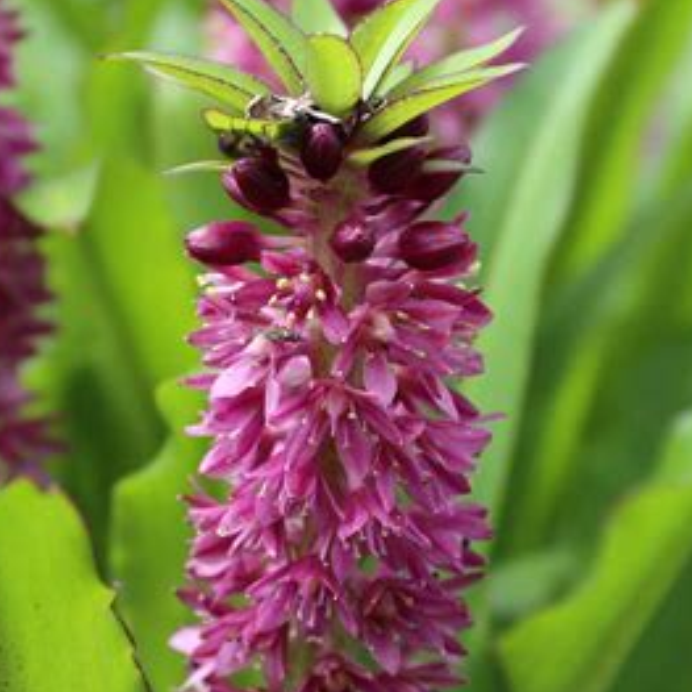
The green leaf crown on flower at pixel [330, 64] has a depth from the camera of 0.497 meters.
